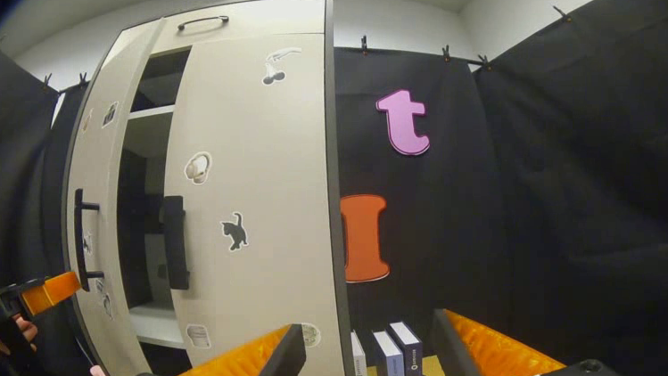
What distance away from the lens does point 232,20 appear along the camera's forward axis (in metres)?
0.46

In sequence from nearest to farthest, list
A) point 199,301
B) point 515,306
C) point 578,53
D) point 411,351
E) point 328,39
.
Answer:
1. point 199,301
2. point 328,39
3. point 411,351
4. point 578,53
5. point 515,306

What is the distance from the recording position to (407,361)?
526mm

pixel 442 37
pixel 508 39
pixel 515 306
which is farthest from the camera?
pixel 442 37

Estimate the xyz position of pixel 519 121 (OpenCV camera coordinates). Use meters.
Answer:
(0.750, -0.321, 0.964)

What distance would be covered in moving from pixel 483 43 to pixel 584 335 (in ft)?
7.88

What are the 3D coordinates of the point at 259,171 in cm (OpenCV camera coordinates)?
(-10.4, -2.6, 38.6)

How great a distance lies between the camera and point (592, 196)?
0.65 m

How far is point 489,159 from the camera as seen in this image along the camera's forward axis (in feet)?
3.47

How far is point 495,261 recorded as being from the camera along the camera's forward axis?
3.092ft

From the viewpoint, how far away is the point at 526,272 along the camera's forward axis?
2.789ft

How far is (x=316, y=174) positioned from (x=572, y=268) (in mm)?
927

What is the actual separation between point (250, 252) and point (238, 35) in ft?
1.46

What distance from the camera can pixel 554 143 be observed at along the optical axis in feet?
2.64

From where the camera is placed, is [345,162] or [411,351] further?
[345,162]

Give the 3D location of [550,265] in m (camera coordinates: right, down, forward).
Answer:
(0.761, 0.305, 0.763)

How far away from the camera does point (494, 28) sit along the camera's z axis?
5.651ft

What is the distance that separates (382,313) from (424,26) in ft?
8.20

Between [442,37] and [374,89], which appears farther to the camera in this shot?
[442,37]

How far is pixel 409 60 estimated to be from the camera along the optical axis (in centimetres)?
113.1

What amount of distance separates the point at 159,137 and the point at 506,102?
1.27 m

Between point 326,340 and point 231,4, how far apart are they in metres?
0.74

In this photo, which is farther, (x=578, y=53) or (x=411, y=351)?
(x=578, y=53)
